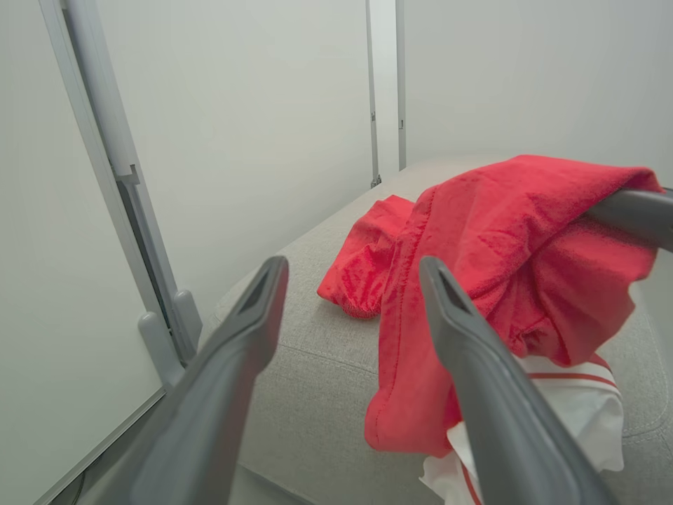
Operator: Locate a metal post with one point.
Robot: 125,182
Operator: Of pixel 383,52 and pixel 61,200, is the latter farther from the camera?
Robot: No.
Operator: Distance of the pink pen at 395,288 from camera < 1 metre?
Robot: I can't find the pink pen in this picture.
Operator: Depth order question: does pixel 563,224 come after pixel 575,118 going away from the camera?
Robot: No.
